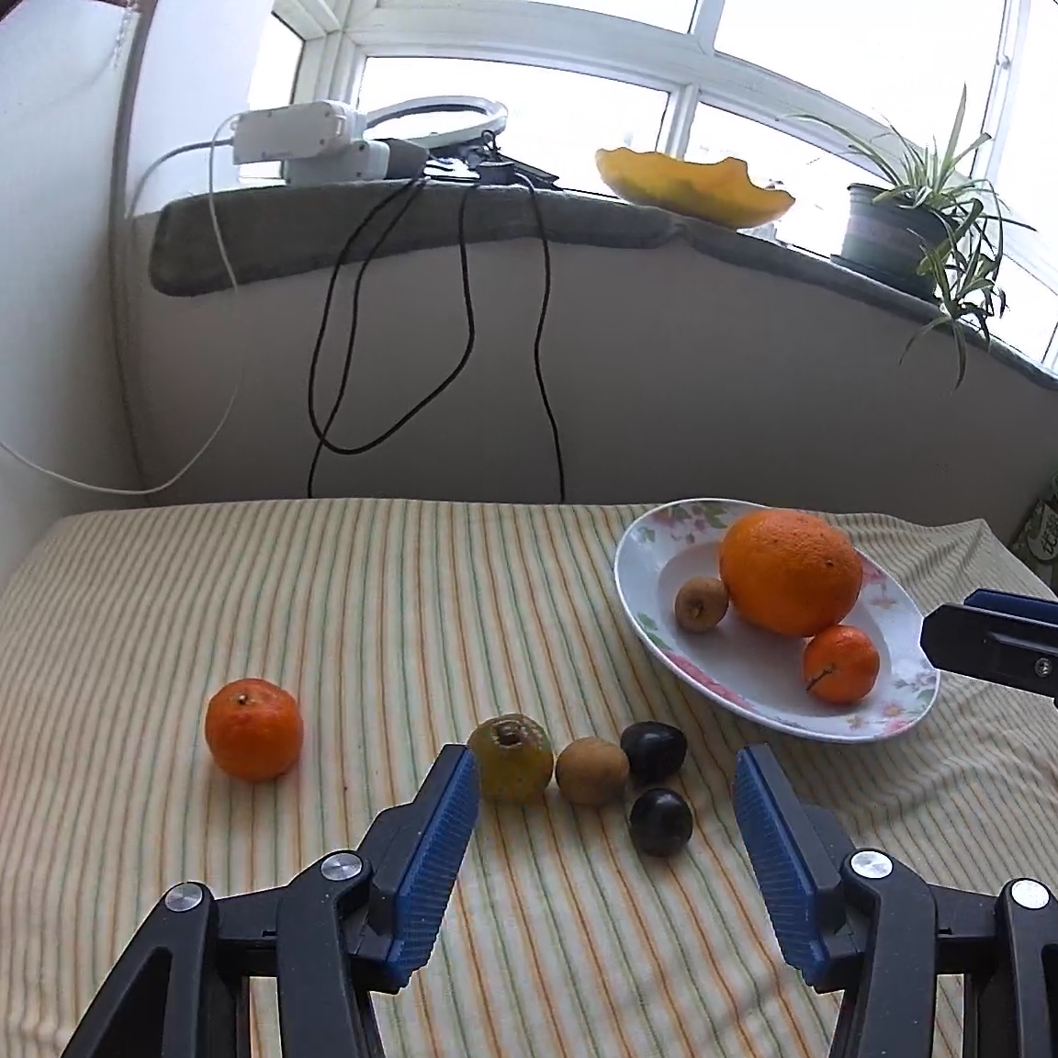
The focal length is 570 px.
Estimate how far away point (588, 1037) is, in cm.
13.5
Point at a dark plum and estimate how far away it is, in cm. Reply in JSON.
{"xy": [660, 821], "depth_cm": 18.6}
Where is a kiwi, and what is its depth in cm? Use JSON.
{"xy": [592, 770], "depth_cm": 19.5}
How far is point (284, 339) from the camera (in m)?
0.347
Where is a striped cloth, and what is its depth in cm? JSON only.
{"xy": [250, 587], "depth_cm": 24.5}
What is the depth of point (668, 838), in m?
0.186
